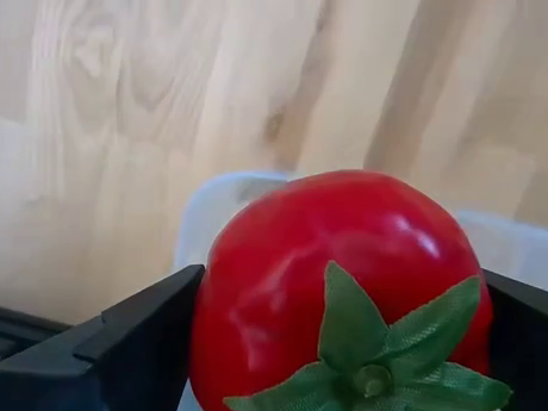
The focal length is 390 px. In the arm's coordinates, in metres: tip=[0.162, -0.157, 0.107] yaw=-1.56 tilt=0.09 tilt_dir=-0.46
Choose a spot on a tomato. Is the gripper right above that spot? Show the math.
Tomato: at (341, 286)
Where the gripper would land: (325, 285)
Gap right in the image ≈ -0.003 m
Gap up in the image ≈ 0.019 m
Image right, in the arm's axes = (cos(yaw), sin(yaw)) = (cos(-1.56), sin(-1.56)) = (0.011, -1.000)
Image up, in the arm's axes = (-sin(yaw), cos(yaw)) = (1.000, 0.011)
Move = gap right × image right + gap up × image up = -0.003 × (0.011, -1.000) + 0.019 × (1.000, 0.011) = (0.019, 0.003) m
Goal = tip + move = (0.162, -0.157) + (0.019, 0.003) = (0.181, -0.154) m
Length of the move = √(0.019² + 0.003²) = 0.019 m
Lined up (within 0.02 m)? 0.019 < 0.02, so yes
